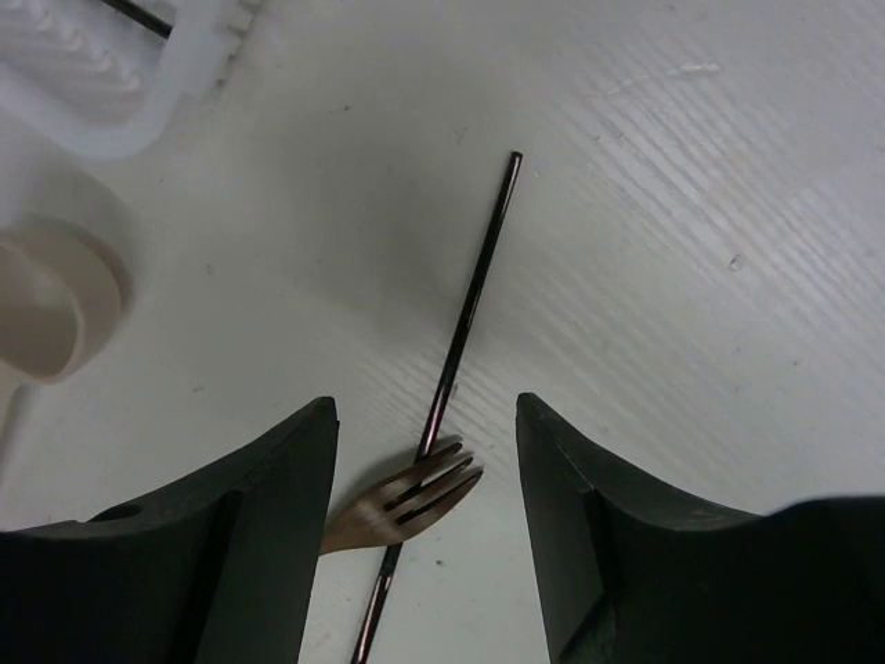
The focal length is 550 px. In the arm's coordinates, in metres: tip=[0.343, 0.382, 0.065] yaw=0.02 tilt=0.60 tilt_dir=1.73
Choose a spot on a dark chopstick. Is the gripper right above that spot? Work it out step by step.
Dark chopstick: at (459, 339)
Where the gripper would land: (439, 366)
Error right in the image ≈ 0.007 m
Error up in the image ≈ 0.009 m
Image right, in the arm's axes = (cos(yaw), sin(yaw)) = (cos(0.02), sin(0.02)) = (1.000, 0.020)
Image up, in the arm's axes = (-sin(yaw), cos(yaw)) = (-0.020, 1.000)
Move = error right * image right + error up * image up = 0.007 * (1.000, 0.020) + 0.009 * (-0.020, 1.000) = (0.007, 0.009) m
New position = tip + move = (0.343, 0.382) + (0.007, 0.009) = (0.350, 0.391) m
Length of the move = sqrt(0.007^2 + 0.009^2) = 0.011 m
Lined up (within 0.02 m)? 0.011 < 0.02, so yes
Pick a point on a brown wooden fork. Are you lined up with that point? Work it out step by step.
Brown wooden fork: at (392, 512)
Where the gripper would land: (439, 366)
Error right in the image ≈ -0.017 m
Error up in the image ≈ -0.055 m
Image right, in the arm's axes = (cos(yaw), sin(yaw)) = (cos(0.02), sin(0.02)) = (1.000, 0.020)
Image up, in the arm's axes = (-sin(yaw), cos(yaw)) = (-0.020, 1.000)
Move = error right * image right + error up * image up = -0.017 * (1.000, 0.020) + (-0.055) * (-0.020, 1.000) = (-0.016, -0.055) m
New position = tip + move = (0.343, 0.382) + (-0.016, -0.055) = (0.327, 0.327) m
Length of the move = sqrt((-0.016)^2 + (-0.055)^2) = 0.057 m
Lined up (within 0.02 m)? 0.057 >= 0.02, so no
